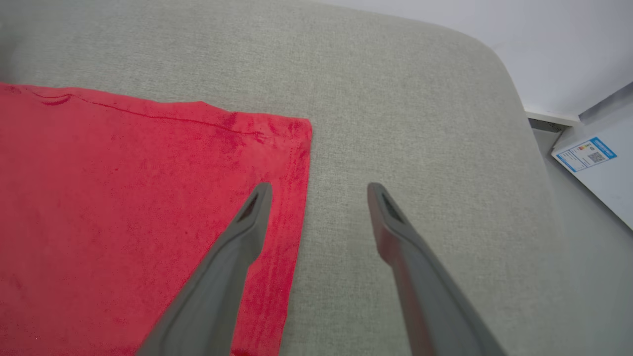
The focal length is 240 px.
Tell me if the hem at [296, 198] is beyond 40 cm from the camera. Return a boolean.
false
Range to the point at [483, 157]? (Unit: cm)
22.8
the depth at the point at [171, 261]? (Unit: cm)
15.3
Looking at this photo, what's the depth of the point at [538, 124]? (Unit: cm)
74.2
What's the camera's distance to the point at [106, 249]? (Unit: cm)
15.1
